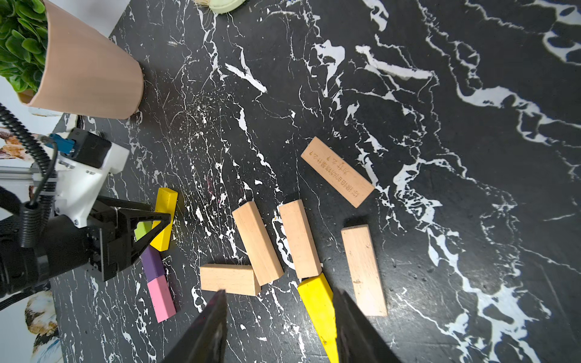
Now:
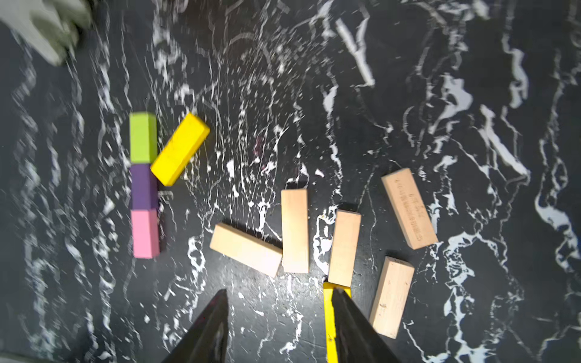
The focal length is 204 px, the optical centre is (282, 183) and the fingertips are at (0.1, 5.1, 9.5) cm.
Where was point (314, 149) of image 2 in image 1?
[247, 165]
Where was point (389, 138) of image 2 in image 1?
[296, 121]
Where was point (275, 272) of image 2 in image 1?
[254, 289]
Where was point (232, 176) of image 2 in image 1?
[202, 220]
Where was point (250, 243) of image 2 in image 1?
[228, 270]
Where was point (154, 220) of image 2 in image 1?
[164, 285]
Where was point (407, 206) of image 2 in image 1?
[329, 170]
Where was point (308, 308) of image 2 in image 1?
[300, 316]
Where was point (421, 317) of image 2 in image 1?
[411, 279]
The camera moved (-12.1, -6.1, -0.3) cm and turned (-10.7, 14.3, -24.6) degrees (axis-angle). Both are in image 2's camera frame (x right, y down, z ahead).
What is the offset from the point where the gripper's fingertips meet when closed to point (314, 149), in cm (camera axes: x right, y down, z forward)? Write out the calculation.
In image 1: (247, 165)
Lens distortion: small
Corrected for the turn = (247, 165) rotated by (10.7, -14.3, 24.6) degrees = (211, 97)
Parallax in x = 211 - 314 = -103 px
Pixels from centre = 211 - 282 = -71 px
Depth = (focal length * move right - pixels from centre * move ahead) / parallax = (204 * (-12.1) - (-71) * (-0.3)) / (-103) = (-2468.4 - 21.3) / (-103) = -2489.7 / (-103) = 24.2 cm
Right of the camera: about 3.8 cm
Down from the camera: about -3.8 cm
Offset = (right, down, depth) - fingertips = (3.8, -3.8, 24.2) - (0.1, 5.1, 9.5) = (3.7, -8.9, 14.7) cm
Would the fingertips close on that exact spot? no
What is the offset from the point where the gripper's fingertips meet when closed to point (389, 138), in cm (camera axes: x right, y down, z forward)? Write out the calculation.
In image 1: (296, 121)
Lens distortion: small
Corrected for the turn = (296, 121) rotated by (10.7, -14.3, 24.6) degrees = (280, 79)
Parallax in x = 280 - 389 = -109 px
Pixels from centre = 280 - 282 = -2 px
Depth = (focal length * move right - pixels from centre * move ahead) / parallax = (204 * (-12.1) - (-2) * (-0.3)) / (-109) = (-2468.4 - 0.6) / (-109) = -2469 / (-109) = 22.7 cm
Right of the camera: about 12.0 cm
Down from the camera: about -4.7 cm
Offset = (right, down, depth) - fingertips = (12.0, -4.7, 22.7) - (0.1, 5.1, 9.5) = (11.9, -9.8, 13.2) cm
Would the fingertips close on that exact spot? no
